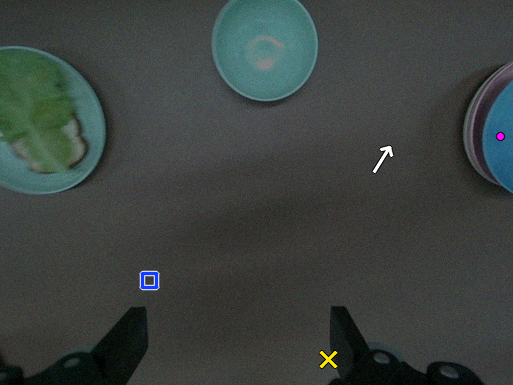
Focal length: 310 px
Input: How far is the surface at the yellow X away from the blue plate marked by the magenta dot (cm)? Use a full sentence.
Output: The distance of the surface at the yellow X from the blue plate marked by the magenta dot is about 47.8 cm.
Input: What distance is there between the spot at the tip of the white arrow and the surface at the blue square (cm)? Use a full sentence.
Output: The actual distance between the spot at the tip of the white arrow and the surface at the blue square is close to 44.7 cm.
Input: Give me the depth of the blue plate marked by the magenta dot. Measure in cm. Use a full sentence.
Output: The depth of the blue plate marked by the magenta dot is 48.1 cm.
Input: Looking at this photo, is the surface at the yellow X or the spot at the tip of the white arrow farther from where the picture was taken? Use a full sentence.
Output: Between the surface at the yellow X and the spot at the tip of the white arrow, the one lying at greater depth is the surface at the yellow X.
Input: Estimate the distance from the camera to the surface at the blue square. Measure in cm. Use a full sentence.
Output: The estimated depth of the surface at the blue square from the camera is 51.9 cm.
